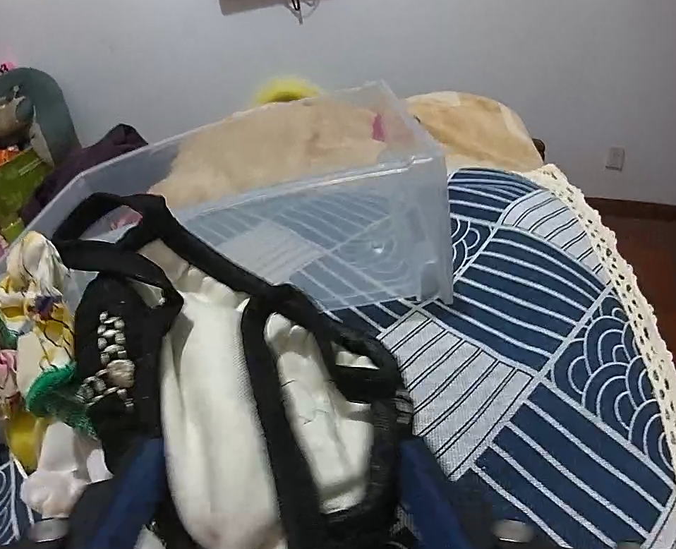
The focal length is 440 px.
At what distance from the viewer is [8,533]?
0.132m

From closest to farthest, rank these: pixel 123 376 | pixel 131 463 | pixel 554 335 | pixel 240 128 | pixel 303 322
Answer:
pixel 131 463 → pixel 123 376 → pixel 303 322 → pixel 554 335 → pixel 240 128

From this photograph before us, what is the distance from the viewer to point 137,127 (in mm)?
1558

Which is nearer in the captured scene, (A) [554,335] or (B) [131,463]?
(B) [131,463]

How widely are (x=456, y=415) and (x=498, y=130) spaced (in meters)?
0.695

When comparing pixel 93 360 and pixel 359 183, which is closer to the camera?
pixel 93 360

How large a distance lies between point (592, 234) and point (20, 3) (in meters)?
2.068

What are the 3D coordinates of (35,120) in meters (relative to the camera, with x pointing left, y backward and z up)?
(1.159, -1.362, 0.672)

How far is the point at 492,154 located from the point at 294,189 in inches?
24.20

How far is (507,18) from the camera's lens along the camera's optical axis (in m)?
1.246

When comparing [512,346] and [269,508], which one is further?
[512,346]

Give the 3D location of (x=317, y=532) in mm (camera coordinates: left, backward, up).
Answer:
(3, -86, -58)

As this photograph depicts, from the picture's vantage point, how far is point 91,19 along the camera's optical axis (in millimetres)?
1287

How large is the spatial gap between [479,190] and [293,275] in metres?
0.140

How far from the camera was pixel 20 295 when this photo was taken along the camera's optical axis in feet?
0.544

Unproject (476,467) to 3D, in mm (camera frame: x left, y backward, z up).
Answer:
(-50, -137, -65)

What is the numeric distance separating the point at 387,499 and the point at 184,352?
70mm

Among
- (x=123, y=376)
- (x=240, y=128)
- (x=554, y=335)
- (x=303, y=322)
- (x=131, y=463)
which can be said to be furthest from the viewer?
(x=240, y=128)

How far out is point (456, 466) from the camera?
0.140 m

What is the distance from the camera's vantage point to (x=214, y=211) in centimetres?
17.7

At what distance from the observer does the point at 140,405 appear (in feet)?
0.349

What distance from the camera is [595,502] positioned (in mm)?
113

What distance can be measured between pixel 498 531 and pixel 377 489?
0.111ft
